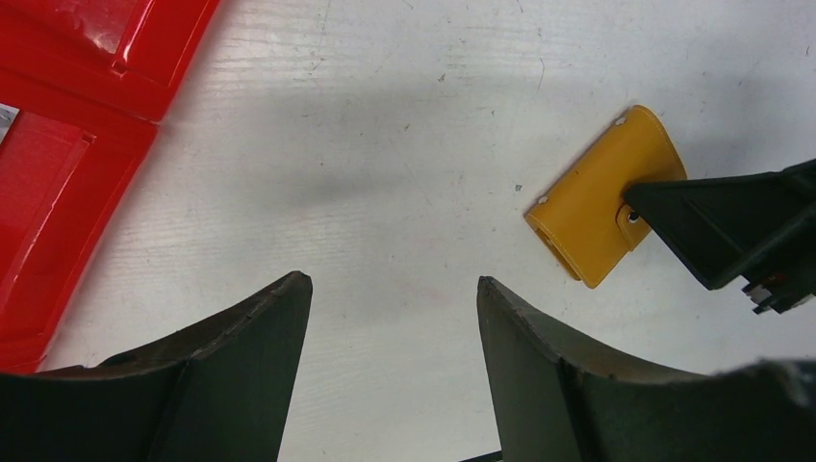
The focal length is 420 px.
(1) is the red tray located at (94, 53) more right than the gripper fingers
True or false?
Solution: False.
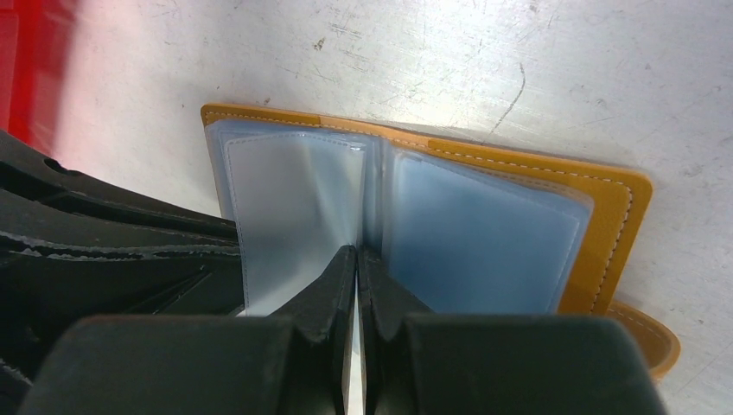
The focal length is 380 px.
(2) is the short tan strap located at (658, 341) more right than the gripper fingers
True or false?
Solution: True.
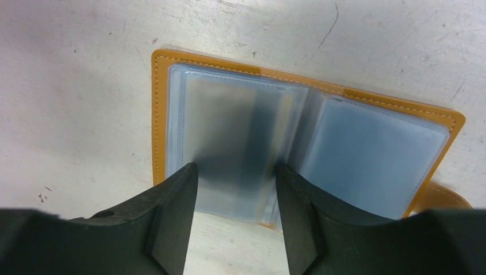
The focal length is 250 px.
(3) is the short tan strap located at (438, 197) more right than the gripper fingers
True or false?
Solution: True.
